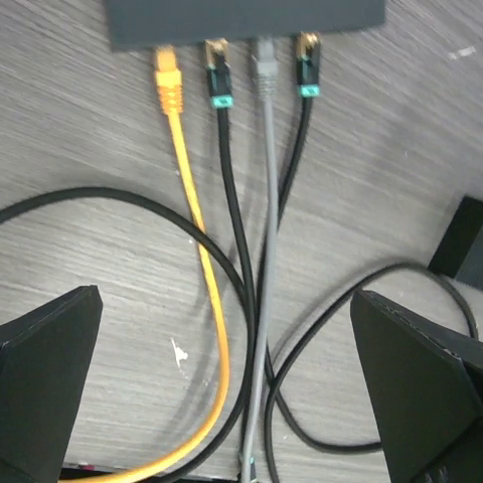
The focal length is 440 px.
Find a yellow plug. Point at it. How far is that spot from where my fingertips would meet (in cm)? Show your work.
Where the fingertips would meet: at (223, 295), depth ≈ 14.9 cm
Yellow plug: at (168, 74), depth ≈ 22.8 cm
Ahead = object depth - fingertip depth = 22.8 - 14.9 = 7.9 cm
Right of the fingertips ≈ -3.0 cm
Down from the fingertips ≈ -10.6 cm
Distance = sqrt(ahead^2 + right^2 + down^2) = sqrt(7.9^2 + (-3.0)^2 + (-10.6)^2) = 13.6 cm
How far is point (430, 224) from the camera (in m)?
0.345
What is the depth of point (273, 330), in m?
0.326
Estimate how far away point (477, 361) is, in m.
0.081
